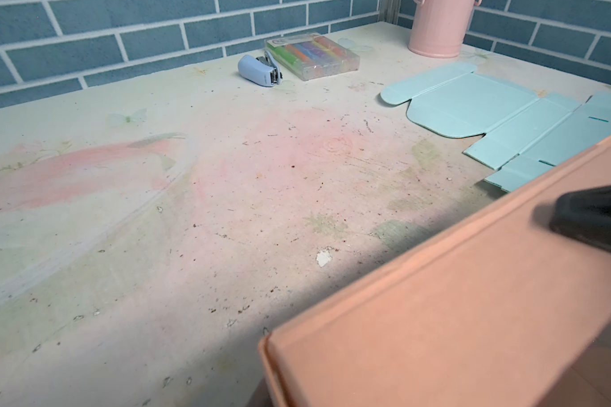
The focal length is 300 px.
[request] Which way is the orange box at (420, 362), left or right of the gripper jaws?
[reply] right
